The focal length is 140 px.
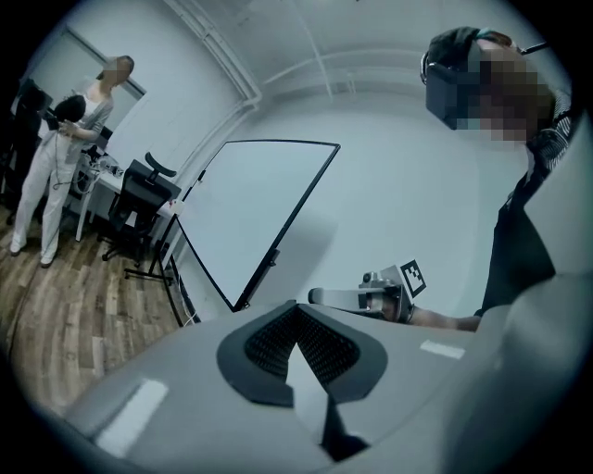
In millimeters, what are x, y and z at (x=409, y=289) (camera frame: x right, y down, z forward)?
(171, 82, 173)

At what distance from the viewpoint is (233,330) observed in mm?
64

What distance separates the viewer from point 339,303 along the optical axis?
6.99 inches

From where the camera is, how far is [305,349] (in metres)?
0.089

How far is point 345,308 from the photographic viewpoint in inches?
6.87

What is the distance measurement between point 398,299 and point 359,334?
0.173 m

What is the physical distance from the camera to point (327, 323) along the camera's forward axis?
7.1 centimetres

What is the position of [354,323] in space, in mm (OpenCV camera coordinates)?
(33, 50, 69)

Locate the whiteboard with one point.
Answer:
(257,211)

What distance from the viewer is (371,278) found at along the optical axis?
9.35 inches

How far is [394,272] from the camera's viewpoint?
19.5cm

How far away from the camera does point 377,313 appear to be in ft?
0.579
